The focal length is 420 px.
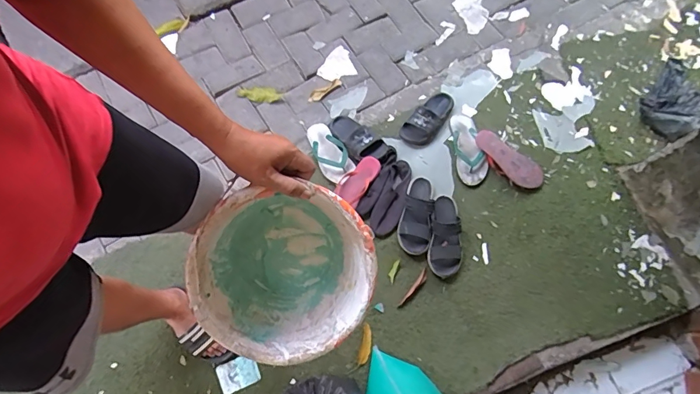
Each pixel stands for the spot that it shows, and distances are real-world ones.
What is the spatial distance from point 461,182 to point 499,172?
4.89 inches

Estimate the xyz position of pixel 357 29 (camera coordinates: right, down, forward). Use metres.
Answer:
(0.029, -0.658, 1.662)

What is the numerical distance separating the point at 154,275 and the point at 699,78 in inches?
81.03

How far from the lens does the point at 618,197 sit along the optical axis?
1.35 m

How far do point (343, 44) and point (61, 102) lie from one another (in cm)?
125.8

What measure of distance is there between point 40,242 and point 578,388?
4.637 feet

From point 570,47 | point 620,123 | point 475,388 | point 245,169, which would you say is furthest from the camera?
point 570,47

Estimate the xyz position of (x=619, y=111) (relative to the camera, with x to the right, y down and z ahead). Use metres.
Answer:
(0.941, -0.299, 1.480)

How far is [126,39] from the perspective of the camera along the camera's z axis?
0.43 metres

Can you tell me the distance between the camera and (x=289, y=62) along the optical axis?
161.7 cm

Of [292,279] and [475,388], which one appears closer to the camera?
[292,279]

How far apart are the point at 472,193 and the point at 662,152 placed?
0.54 metres

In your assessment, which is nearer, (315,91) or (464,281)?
(464,281)

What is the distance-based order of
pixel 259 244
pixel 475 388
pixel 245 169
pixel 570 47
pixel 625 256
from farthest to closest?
pixel 570 47, pixel 625 256, pixel 475 388, pixel 259 244, pixel 245 169

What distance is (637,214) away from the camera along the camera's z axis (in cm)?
134.3

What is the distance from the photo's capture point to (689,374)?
4.164 ft

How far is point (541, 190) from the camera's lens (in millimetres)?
1352

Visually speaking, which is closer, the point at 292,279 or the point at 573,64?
the point at 292,279

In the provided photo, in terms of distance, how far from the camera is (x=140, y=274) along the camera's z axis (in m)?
1.31

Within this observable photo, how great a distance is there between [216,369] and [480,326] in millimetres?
754

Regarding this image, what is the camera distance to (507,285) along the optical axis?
1261 millimetres

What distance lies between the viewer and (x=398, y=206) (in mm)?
1312

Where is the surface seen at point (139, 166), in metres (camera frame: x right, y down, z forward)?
(-0.343, -0.049, 0.689)
